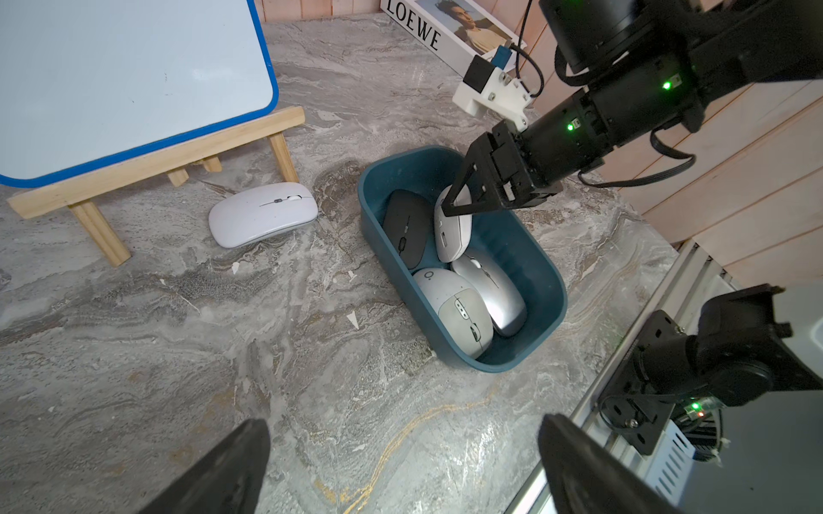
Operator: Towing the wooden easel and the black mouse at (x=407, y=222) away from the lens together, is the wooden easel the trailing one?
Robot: Yes
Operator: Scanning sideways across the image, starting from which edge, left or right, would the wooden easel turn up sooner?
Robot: Left
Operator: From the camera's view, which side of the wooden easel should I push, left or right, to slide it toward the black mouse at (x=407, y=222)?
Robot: Left
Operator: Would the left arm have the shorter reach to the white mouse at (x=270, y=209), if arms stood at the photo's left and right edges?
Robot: Yes
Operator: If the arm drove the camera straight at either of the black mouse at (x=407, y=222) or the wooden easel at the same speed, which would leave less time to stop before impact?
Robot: The wooden easel
